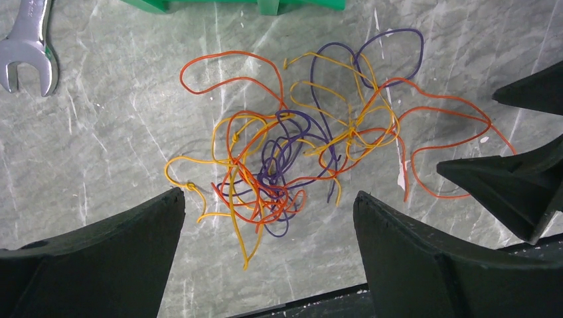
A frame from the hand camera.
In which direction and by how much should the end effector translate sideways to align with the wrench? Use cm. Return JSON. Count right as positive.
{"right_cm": -20}

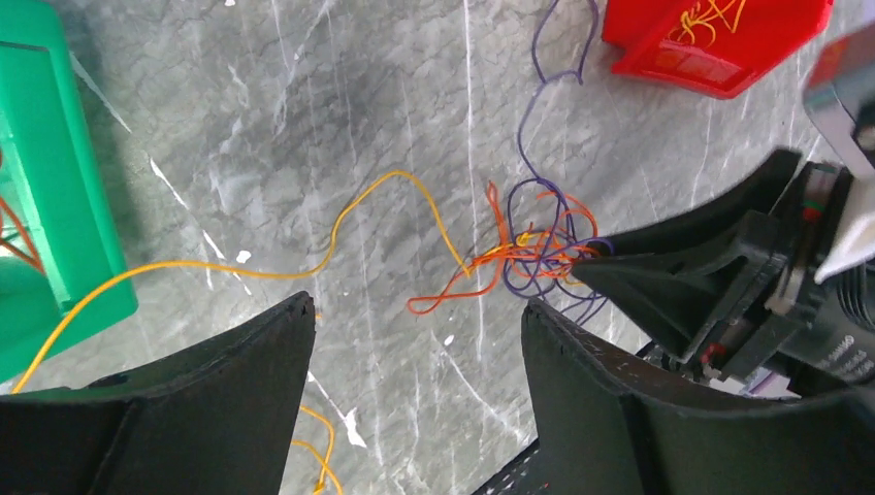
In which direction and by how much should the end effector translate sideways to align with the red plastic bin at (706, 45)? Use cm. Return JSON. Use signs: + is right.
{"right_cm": 18}

